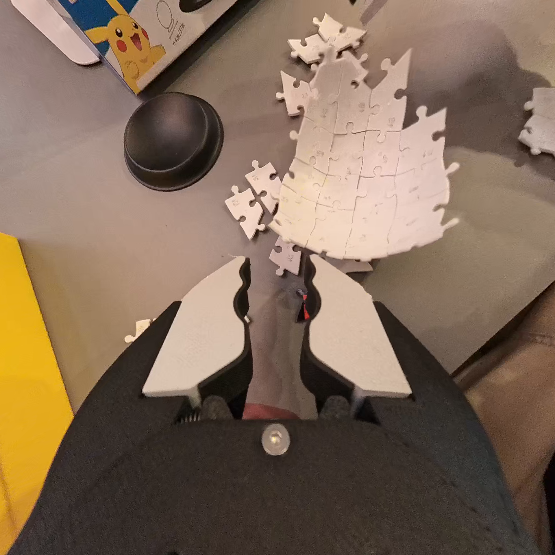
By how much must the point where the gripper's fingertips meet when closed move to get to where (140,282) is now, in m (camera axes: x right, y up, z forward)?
(-0.113, -0.014, 0.048)

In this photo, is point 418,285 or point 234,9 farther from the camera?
point 234,9

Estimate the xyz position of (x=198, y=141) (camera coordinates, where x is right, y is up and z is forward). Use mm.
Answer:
(-64, 110, 188)

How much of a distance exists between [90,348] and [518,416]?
0.303m

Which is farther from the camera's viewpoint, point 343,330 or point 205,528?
point 343,330

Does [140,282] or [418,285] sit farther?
[140,282]

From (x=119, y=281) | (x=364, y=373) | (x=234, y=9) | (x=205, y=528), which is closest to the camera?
(x=205, y=528)

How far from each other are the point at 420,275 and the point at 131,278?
0.222m

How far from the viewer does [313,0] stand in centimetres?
20.5

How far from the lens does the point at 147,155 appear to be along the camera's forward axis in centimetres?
19.1

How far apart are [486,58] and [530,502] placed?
11.81 inches

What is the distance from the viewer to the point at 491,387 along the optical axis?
0.484 feet

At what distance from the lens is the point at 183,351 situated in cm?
7.2

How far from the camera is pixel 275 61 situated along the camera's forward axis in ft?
0.664

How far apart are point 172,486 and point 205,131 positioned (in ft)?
0.713

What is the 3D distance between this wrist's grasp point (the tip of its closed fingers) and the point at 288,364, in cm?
7.7

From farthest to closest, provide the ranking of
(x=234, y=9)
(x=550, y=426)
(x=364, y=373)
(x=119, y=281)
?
(x=234, y=9) → (x=119, y=281) → (x=550, y=426) → (x=364, y=373)

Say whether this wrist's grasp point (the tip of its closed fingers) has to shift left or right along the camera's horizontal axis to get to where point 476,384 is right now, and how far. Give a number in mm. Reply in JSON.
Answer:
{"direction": "right", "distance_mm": 128}

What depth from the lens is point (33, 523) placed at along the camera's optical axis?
4.1 cm

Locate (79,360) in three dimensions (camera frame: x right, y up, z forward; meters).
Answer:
(-0.159, -0.067, 0.188)

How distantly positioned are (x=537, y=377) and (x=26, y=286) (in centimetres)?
38.0

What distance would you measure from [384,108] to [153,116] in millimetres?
181

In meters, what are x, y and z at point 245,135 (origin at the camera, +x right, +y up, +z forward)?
(-0.027, 0.120, 0.196)

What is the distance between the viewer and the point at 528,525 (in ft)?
0.433

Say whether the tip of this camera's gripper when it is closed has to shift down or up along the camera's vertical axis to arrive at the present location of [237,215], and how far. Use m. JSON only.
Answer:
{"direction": "up", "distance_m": 0.039}

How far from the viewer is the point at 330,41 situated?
19.5cm

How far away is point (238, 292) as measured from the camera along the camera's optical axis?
98mm
